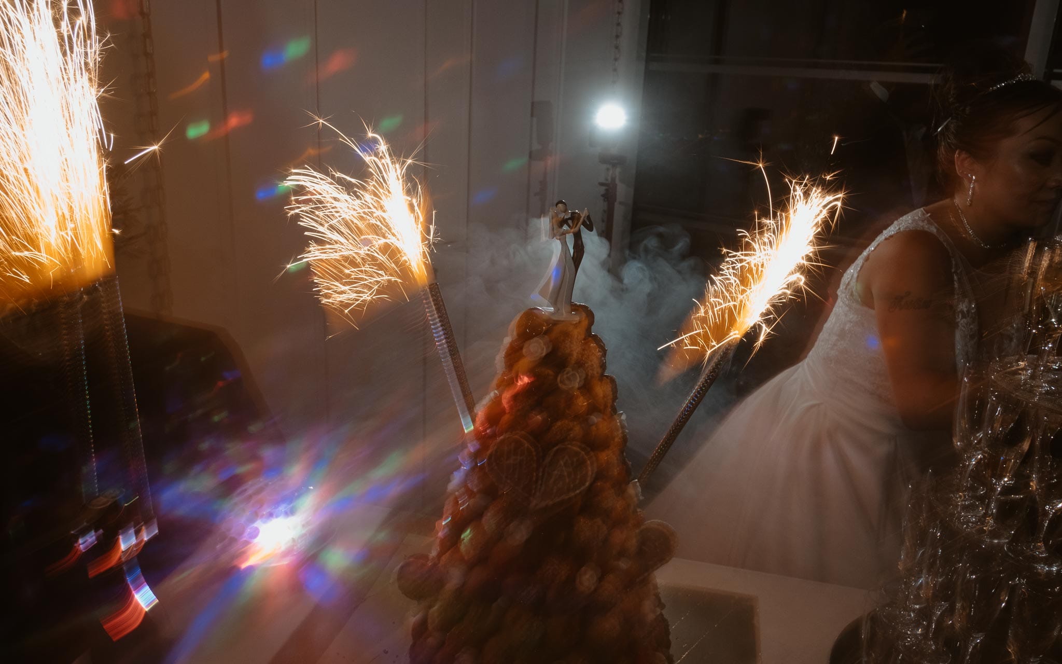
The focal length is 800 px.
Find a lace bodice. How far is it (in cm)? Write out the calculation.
Location: (858, 329)
Edges: (826, 393), (954, 247)
Apparent size = √((954 − 826)² + (393 − 247)²) = 194 px
Real size ≈ 36.7 cm
Depth = focal length × real size / apparent size = 800 × 36.7 / 194 = 151.3 cm
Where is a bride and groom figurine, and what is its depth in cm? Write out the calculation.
Location: (563, 260)
Edges: (555, 319), (567, 204)
Apparent size = √((567 − 555)² + (319 − 204)²) = 116 px
Real size ≈ 12.7 cm
Depth = focal length × real size / apparent size = 800 × 12.7 / 116 = 87.6 cm
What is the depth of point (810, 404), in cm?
161.3
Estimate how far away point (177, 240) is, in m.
1.285
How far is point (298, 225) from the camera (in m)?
1.527
